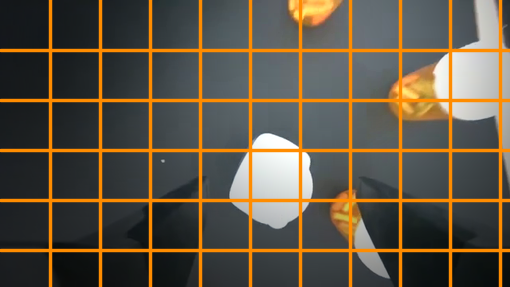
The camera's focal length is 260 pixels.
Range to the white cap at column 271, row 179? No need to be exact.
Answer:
approx. 12 cm
